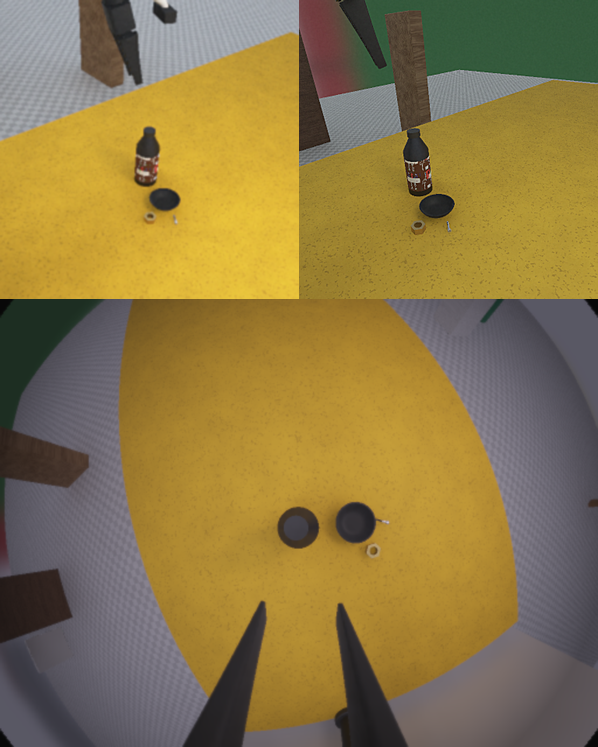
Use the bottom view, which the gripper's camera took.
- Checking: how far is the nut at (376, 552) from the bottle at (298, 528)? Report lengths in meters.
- approximately 0.211 meters
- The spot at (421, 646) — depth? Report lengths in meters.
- approximately 0.413 meters
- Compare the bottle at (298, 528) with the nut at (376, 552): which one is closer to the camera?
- the bottle
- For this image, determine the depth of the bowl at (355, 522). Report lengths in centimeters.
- approximately 42.2 centimeters
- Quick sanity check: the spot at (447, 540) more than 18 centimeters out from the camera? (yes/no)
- yes
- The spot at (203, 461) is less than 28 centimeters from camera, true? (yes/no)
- no
